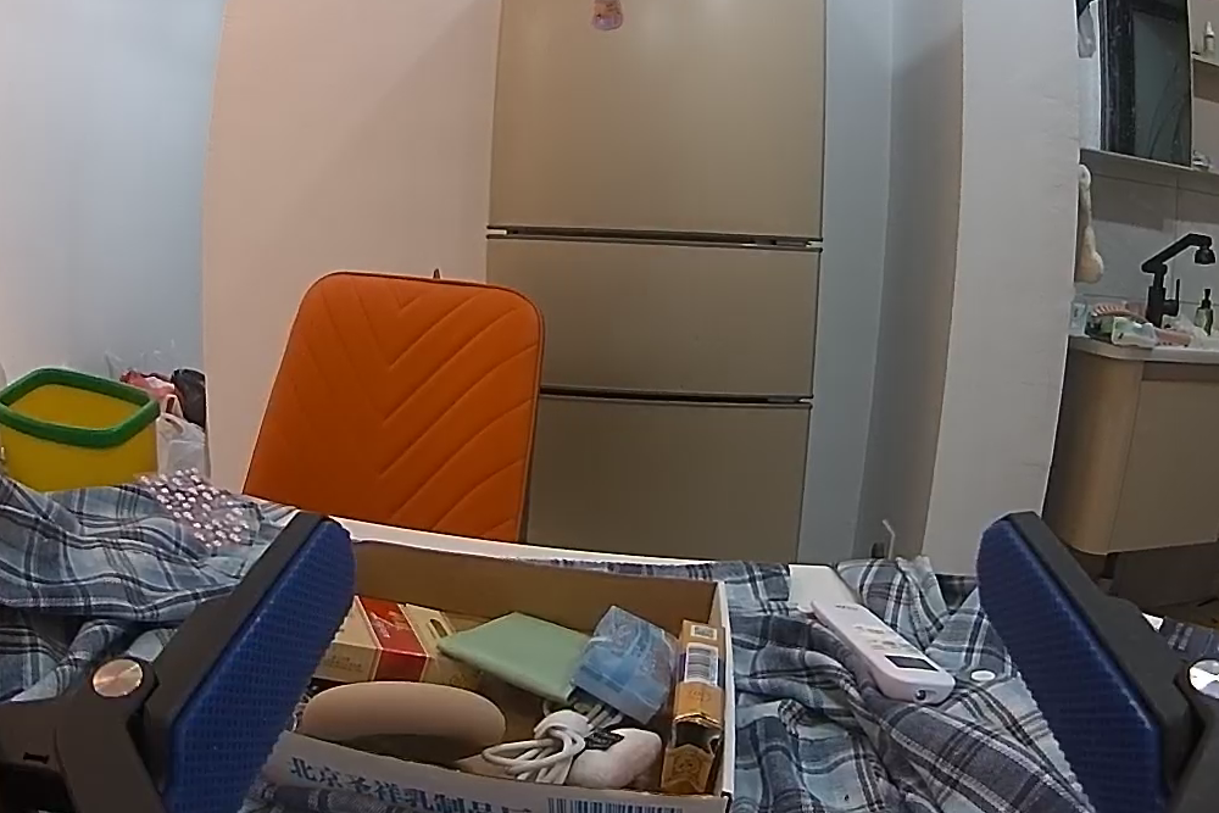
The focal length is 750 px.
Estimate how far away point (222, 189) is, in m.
1.657
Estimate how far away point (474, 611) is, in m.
0.406
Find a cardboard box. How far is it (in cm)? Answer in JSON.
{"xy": [462, 574], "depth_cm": 40.7}
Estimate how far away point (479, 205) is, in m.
1.649
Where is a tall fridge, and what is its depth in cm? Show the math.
Position in the image: (658, 101)
Edge pixels: (492, 157), (822, 172)
Size in pixels = √((822 − 492)² + (172 − 157)²) = 330 px
True size ≈ 51.1 cm
Depth = focal length × true size / size in pixels = 750 × 51.1 / 330 = 116.1 cm
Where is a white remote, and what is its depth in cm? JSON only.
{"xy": [902, 673], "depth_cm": 31.7}
